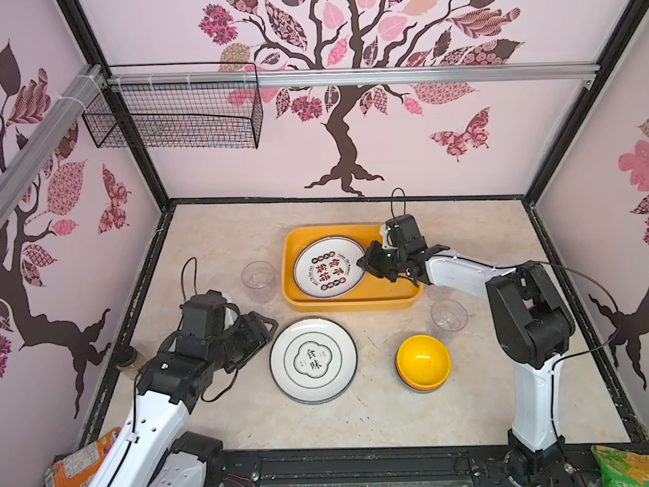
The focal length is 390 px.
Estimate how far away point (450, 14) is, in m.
0.855
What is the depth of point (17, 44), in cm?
68.1
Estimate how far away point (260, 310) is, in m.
0.993
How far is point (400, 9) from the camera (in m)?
0.843
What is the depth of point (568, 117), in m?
1.044
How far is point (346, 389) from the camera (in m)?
0.841
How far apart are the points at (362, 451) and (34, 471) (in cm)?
64.1
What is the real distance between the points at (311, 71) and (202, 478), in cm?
87.7
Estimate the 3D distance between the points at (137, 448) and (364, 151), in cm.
92.5
